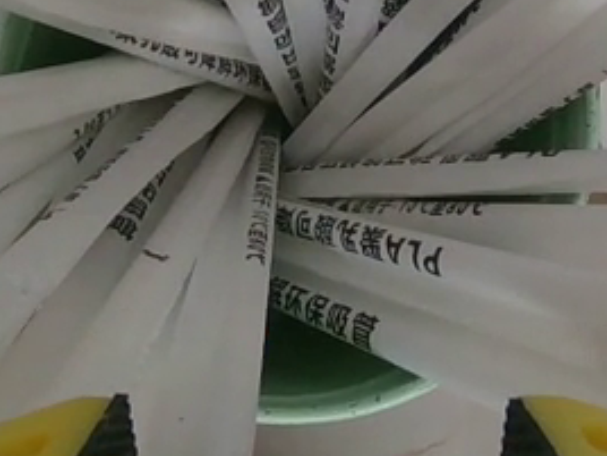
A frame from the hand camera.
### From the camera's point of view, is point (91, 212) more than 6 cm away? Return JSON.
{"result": true}

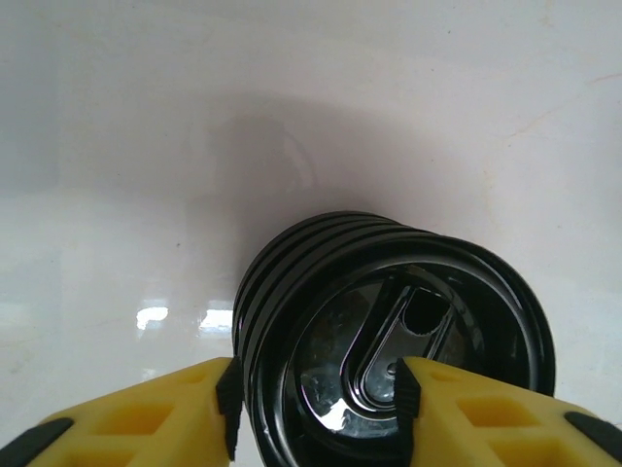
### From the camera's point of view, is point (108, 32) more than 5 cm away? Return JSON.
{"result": true}

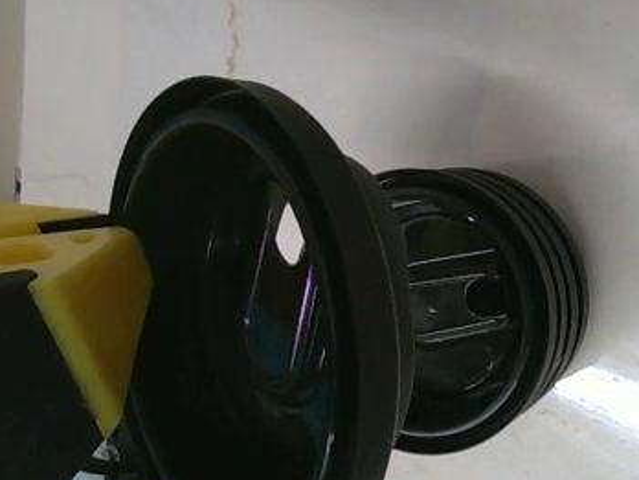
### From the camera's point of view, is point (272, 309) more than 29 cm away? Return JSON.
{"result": false}

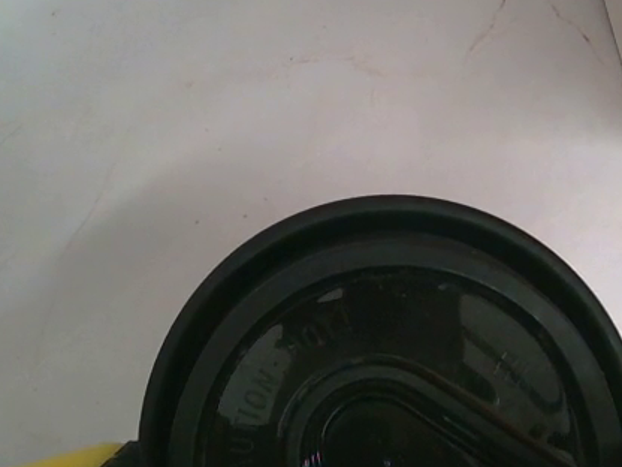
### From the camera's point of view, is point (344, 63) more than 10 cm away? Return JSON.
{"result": true}

